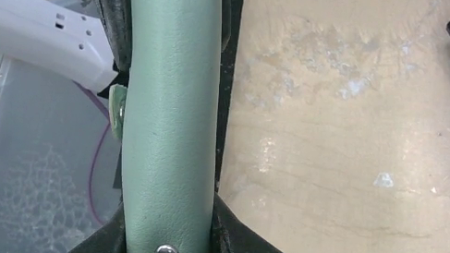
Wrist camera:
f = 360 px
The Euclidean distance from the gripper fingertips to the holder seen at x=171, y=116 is 5.8 cm.
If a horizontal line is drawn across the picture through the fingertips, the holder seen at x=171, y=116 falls above it.
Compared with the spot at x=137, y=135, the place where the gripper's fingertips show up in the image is lower.
